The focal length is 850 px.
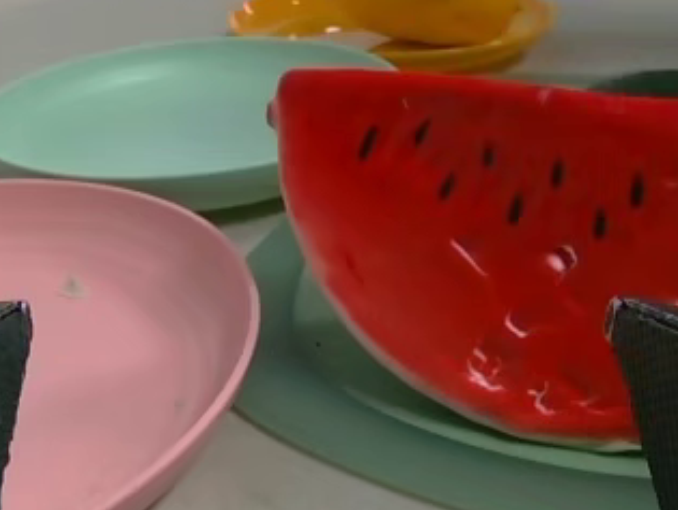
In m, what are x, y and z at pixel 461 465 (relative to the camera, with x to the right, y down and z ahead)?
(0.027, 0.048, 0.195)

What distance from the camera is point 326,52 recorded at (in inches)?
16.73

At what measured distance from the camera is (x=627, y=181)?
0.605ft

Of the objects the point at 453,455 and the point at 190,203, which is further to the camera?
the point at 190,203

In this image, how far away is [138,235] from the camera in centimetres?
26.9

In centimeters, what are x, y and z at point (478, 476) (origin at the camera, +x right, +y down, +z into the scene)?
(3.1, 4.9, 19.2)

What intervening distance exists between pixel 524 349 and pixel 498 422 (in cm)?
1.8

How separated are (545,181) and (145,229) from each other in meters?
0.13

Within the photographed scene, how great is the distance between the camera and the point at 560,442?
195 mm

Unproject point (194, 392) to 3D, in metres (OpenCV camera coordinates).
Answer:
(-0.037, 0.035, 0.213)

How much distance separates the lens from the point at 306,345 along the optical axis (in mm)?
234

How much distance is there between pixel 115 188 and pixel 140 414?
10.7 cm

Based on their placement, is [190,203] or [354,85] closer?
[354,85]

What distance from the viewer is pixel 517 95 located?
192mm

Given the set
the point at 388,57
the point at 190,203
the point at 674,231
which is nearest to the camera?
the point at 674,231

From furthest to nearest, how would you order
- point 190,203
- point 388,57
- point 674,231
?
point 388,57 → point 190,203 → point 674,231

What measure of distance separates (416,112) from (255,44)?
0.27 m

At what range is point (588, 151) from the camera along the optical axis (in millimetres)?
186

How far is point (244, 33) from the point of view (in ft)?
1.63

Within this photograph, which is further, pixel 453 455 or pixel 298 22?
pixel 298 22

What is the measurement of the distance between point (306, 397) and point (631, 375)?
0.12m

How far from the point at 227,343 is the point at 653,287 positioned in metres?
0.10

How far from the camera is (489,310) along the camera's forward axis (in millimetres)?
196
